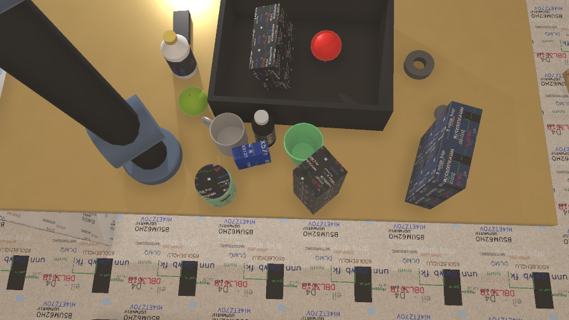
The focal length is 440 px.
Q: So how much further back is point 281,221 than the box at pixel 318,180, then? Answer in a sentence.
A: It's 97.9 centimeters deeper.
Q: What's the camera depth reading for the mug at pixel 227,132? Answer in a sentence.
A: It's about 105.7 centimeters away.
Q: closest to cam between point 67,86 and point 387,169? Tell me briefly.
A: Point 67,86, it seems.
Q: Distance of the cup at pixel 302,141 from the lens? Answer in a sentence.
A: The camera is 104.1 centimeters from the cup at pixel 302,141.
